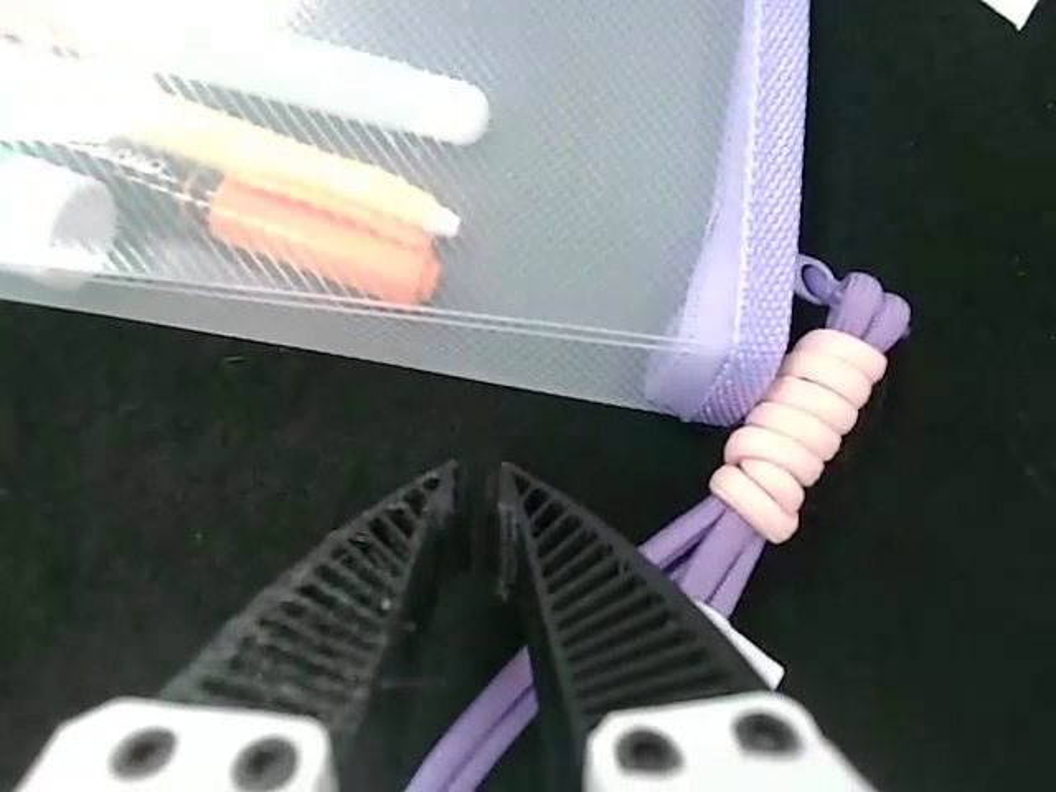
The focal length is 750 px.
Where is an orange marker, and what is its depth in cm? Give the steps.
Location: (322, 230)
Opposite edges: (213, 199), (438, 279)
Apparent span = sqrt((438 - 213)^2 + (279 - 199)^2) = 239 px
Physical span: about 5.0 cm
Depth = focal length * physical span / apparent span = 750 * 5.0 / 239 = 15.7 cm
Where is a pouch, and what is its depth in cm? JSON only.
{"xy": [545, 182], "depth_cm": 16.3}
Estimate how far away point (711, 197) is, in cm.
16.2
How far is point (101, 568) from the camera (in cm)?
14.7
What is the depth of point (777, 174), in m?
0.16
